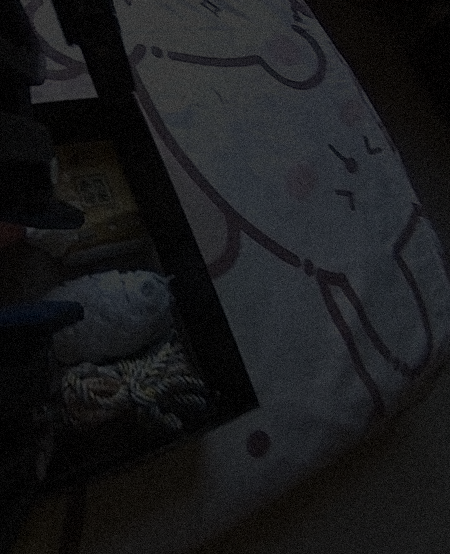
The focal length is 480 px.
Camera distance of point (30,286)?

27.0 cm

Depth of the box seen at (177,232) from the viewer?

27.3 cm

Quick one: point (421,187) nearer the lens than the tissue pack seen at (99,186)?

No

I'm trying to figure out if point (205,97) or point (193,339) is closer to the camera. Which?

Point (193,339)

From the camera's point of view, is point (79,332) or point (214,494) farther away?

Point (214,494)

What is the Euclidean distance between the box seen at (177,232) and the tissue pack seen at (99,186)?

6.0 cm

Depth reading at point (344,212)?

43.9 cm

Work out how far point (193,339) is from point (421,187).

72.0 cm

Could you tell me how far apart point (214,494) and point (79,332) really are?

14.3 cm

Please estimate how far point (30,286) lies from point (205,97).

23.0 cm

